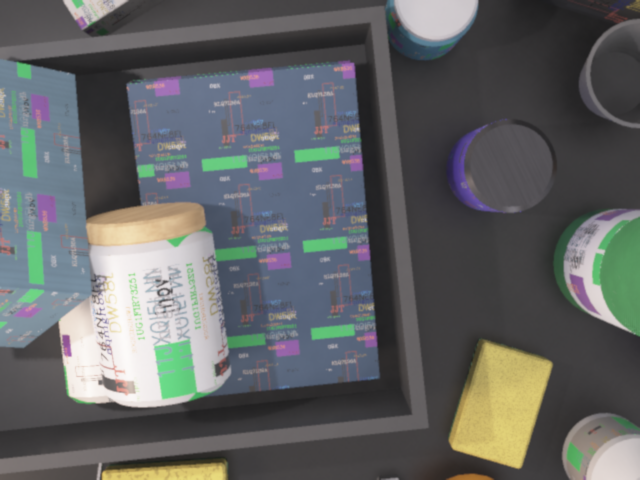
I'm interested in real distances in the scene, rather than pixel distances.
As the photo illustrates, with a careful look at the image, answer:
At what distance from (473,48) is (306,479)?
375 millimetres

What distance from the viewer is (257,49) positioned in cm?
89.3

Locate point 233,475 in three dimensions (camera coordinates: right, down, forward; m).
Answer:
(-0.071, 0.192, 0.948)

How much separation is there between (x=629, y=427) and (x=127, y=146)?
0.451 metres

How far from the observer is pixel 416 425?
2.709 feet

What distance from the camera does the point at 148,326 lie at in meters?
0.764

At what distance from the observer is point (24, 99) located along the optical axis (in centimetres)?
78.8

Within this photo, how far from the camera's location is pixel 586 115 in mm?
937

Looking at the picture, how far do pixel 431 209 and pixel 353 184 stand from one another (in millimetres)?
116

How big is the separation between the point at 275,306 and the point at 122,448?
150 millimetres

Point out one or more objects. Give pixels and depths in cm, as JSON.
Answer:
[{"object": "sponge", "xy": [499, 403], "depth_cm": 91.3}, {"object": "jar", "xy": [156, 304], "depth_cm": 76.2}]

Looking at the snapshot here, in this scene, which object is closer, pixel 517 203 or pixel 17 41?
pixel 517 203

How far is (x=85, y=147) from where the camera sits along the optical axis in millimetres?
935

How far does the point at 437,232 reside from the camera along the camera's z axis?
3.086ft

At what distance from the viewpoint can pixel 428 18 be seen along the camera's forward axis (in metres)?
0.824

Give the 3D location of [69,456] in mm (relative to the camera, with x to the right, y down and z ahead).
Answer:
(-178, 154, 826)

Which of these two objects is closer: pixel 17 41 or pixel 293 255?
pixel 293 255
